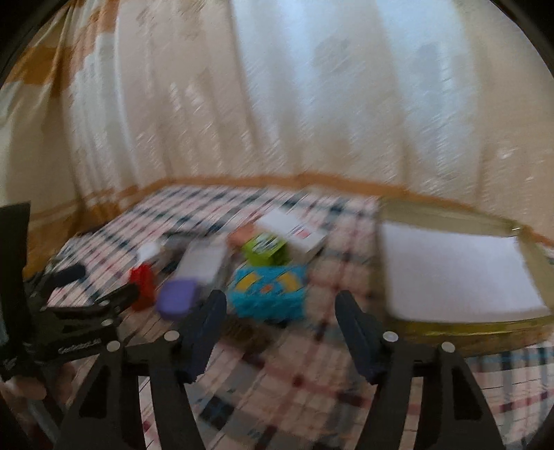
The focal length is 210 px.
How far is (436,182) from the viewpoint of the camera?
28.0cm

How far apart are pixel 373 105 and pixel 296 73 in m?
0.155

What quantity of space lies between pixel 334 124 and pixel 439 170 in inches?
7.78

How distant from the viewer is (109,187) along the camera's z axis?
2.264ft

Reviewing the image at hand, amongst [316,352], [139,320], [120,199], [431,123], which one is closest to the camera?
[316,352]

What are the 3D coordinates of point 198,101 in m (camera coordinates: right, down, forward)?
(-0.181, -0.308, 0.379)

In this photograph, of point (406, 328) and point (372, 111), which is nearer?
point (406, 328)

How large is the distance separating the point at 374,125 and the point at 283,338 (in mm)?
321

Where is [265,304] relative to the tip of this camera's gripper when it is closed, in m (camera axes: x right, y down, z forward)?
(-0.013, 0.019, 0.045)

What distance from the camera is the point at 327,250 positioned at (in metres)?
0.262

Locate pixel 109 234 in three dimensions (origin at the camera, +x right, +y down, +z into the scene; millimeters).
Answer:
(-385, -9, 369)

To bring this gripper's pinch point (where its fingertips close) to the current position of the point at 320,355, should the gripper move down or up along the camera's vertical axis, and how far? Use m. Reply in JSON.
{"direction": "down", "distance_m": 0.058}

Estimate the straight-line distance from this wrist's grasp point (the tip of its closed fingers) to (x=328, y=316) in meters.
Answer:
0.078

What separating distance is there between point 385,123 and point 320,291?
268 millimetres

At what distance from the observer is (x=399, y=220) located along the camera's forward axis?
268 mm

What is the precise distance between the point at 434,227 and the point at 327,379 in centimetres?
25.8

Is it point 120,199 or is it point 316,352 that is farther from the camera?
point 120,199

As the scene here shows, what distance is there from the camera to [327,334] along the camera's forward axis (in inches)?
6.61

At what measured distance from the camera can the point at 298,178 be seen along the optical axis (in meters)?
0.411

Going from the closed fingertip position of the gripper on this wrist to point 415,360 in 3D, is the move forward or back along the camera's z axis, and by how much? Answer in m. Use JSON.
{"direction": "back", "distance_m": 0.072}

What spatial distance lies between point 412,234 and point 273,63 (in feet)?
1.180

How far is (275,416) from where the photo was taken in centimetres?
11.1

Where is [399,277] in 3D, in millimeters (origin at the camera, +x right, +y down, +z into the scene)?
(128, 41, 200)

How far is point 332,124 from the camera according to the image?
0.324 m

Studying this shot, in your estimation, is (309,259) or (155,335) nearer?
(155,335)

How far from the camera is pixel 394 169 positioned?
12.21 inches

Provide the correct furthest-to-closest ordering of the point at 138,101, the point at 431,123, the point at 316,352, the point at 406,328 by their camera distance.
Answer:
the point at 138,101 > the point at 431,123 > the point at 316,352 > the point at 406,328
